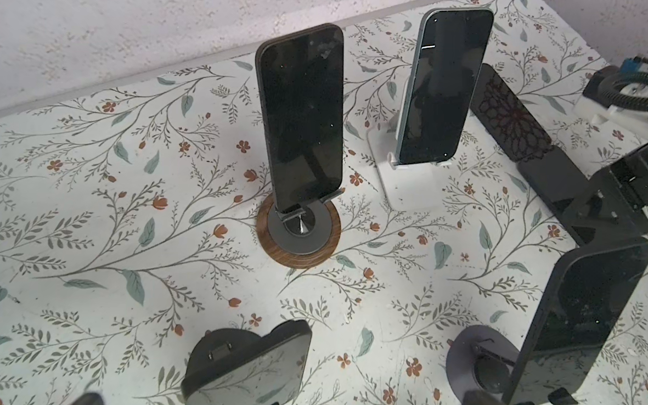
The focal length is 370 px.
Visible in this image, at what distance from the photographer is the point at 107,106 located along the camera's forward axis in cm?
43.4

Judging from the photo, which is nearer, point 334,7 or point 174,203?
point 174,203

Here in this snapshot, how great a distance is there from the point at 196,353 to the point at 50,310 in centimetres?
14.3

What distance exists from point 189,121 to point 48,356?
27.5 cm

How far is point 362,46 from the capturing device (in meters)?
0.562

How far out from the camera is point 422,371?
14.47 inches

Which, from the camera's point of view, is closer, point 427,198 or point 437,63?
point 437,63

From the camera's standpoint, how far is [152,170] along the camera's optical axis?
16.05 inches

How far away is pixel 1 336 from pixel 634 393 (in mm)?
610

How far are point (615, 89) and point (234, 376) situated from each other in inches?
17.53

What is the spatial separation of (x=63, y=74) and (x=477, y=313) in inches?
21.94

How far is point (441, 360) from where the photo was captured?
375mm

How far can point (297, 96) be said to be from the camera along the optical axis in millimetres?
280

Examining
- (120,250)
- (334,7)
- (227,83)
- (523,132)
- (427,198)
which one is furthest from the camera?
(334,7)

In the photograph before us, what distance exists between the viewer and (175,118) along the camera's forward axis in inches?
17.46

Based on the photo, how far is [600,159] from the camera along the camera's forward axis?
0.540 meters

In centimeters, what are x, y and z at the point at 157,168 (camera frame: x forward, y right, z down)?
(41.0, -19.5, -3.7)

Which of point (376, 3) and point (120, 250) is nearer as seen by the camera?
point (120, 250)

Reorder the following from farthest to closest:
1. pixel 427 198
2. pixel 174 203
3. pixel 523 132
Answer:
pixel 523 132, pixel 427 198, pixel 174 203

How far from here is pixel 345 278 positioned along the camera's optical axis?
0.394 m

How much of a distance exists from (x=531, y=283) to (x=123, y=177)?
470 mm

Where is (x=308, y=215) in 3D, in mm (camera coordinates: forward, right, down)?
(402, -21, 13)

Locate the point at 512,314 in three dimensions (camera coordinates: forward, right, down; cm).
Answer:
(41.1, 19.7, 11.1)
